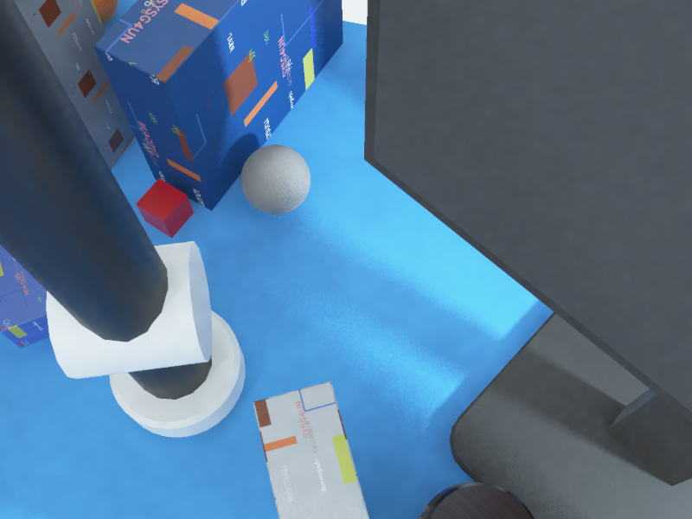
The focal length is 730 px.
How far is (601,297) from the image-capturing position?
386 mm

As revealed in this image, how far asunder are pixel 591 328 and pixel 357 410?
0.640ft

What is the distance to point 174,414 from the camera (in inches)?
19.92

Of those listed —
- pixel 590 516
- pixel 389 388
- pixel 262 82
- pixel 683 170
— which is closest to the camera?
pixel 683 170

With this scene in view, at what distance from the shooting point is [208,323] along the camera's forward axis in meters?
0.449

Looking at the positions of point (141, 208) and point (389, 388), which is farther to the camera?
point (141, 208)

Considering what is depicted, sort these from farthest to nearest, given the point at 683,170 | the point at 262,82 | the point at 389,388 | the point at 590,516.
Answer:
the point at 262,82 > the point at 389,388 > the point at 590,516 > the point at 683,170

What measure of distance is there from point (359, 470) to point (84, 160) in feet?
1.079

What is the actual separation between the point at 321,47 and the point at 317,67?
2.1 cm

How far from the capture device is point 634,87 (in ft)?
0.890

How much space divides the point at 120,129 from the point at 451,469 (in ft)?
1.273

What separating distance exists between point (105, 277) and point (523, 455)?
0.327 metres

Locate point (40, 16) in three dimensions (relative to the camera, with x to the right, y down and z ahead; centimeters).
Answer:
(-20.2, -16.0, 48.2)

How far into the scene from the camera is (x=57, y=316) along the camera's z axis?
39.5cm

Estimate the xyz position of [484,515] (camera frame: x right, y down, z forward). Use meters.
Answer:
(0.077, 0.143, 0.407)

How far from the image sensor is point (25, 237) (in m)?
0.283

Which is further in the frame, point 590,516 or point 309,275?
point 309,275

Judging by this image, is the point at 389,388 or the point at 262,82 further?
the point at 262,82

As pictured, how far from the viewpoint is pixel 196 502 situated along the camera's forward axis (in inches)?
20.24

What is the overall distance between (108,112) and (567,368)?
41.6cm

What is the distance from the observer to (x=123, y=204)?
323 millimetres

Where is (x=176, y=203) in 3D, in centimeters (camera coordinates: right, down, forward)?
(-13.7, -4.5, 58.6)

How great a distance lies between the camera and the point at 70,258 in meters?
0.306
